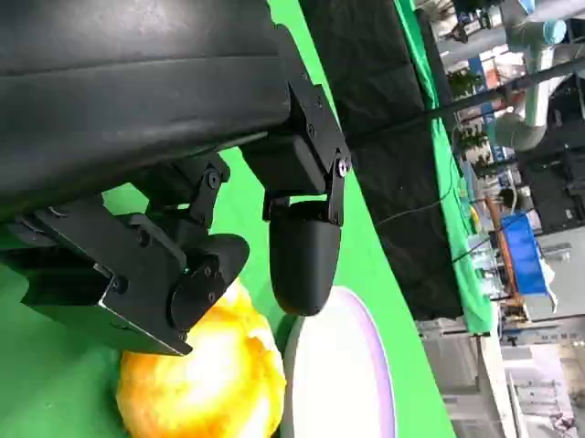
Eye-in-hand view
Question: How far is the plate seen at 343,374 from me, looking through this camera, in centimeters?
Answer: Roughly 34.0 cm from the viewpoint.

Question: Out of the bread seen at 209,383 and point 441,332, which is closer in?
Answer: That would be the bread seen at 209,383.

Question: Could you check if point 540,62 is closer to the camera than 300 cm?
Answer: yes

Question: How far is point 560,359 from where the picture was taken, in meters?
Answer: About 5.383 m from the camera.

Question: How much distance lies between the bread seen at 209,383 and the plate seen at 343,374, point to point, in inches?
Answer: Around 9.1 in.

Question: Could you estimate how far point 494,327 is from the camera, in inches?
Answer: 46.3 in from the camera.

